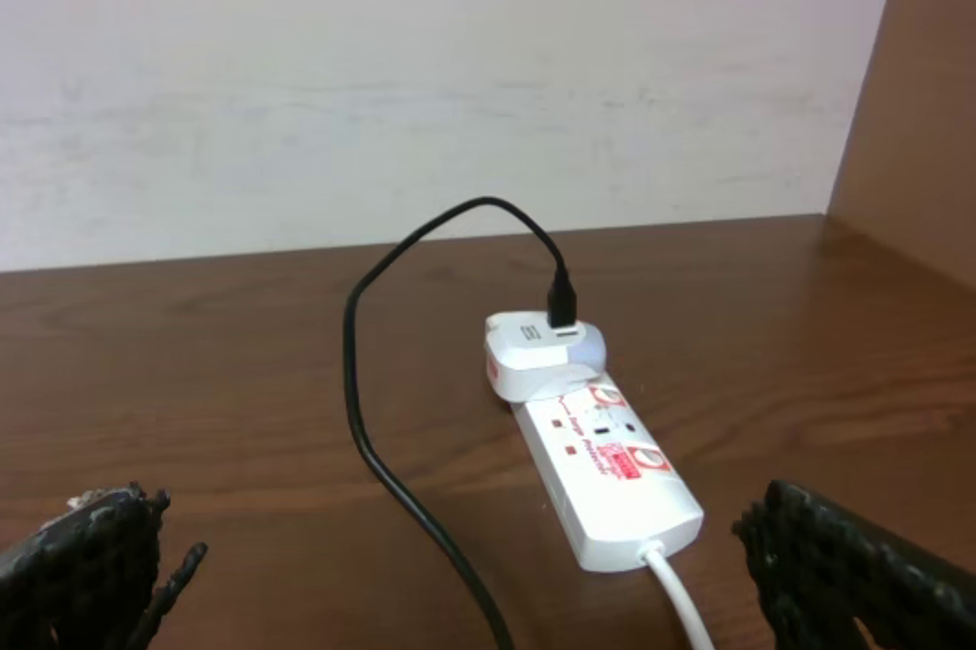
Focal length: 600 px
the white adapter at pixel x=544, y=357 measured width - 6.9 centimeters
distance from camera to the white adapter at pixel x=544, y=357 - 34.3 centimeters
